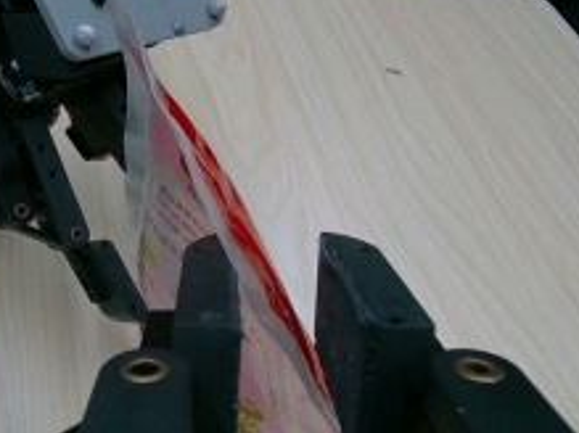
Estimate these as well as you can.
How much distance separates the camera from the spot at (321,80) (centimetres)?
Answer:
45.4 centimetres.
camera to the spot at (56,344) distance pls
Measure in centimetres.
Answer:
28.1 centimetres.
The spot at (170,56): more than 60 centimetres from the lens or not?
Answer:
No.
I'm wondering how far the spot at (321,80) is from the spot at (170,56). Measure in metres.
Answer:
0.116 metres.
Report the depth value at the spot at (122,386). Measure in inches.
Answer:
2.5 inches.
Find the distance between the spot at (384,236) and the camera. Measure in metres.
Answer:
0.377 metres.
